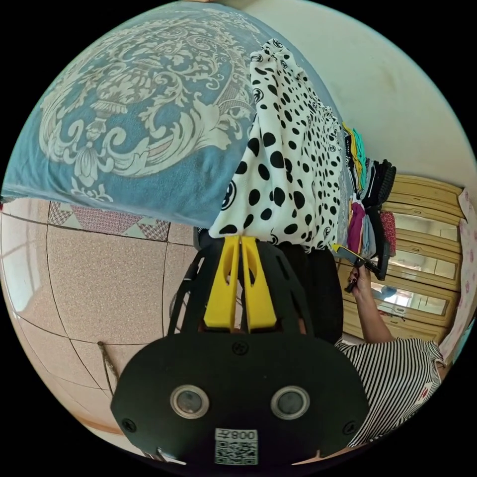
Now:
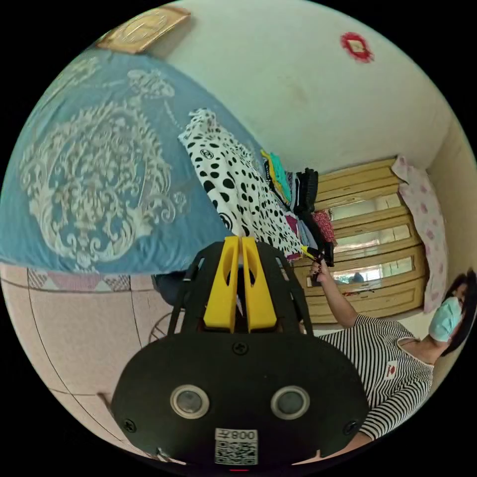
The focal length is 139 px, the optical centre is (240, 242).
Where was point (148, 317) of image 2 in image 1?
[180, 274]
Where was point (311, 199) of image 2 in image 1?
[383, 196]
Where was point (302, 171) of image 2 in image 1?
[380, 162]
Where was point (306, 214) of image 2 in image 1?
[373, 210]
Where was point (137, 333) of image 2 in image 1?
[162, 289]
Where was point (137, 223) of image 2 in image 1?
[207, 124]
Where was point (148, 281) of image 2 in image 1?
[189, 235]
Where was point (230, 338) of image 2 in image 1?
on the gripper
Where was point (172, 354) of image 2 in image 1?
on the gripper
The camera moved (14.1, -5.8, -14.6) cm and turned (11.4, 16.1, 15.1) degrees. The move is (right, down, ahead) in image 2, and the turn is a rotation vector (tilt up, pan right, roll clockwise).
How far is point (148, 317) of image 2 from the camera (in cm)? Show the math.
Match in image 1: (180, 274)
Lens distortion: too large to triangulate
Depth by eye: about 79.6 cm
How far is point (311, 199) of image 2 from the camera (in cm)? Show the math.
Match in image 1: (383, 196)
Lens distortion: too large to triangulate
Depth by eye: about 145.6 cm
